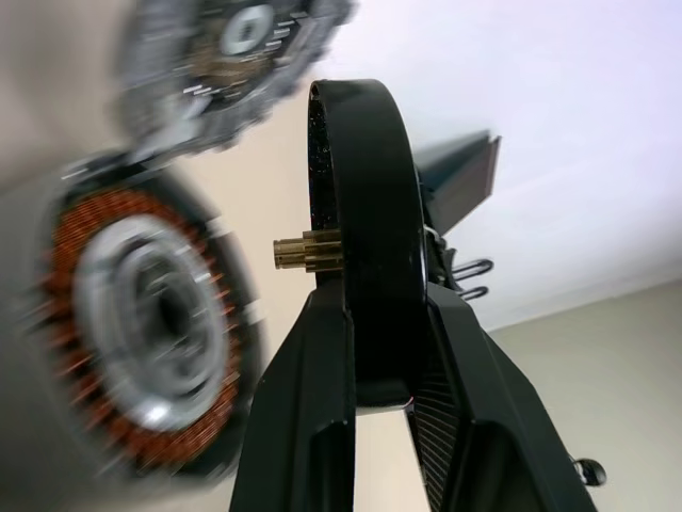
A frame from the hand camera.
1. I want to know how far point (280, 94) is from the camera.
That's 159 mm.
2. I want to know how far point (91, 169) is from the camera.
That's 104 mm.
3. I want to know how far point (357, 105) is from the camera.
That's 90 mm.
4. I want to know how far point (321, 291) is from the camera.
That's 85 mm.
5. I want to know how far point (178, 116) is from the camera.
That's 118 mm.
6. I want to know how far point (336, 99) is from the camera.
That's 92 mm.
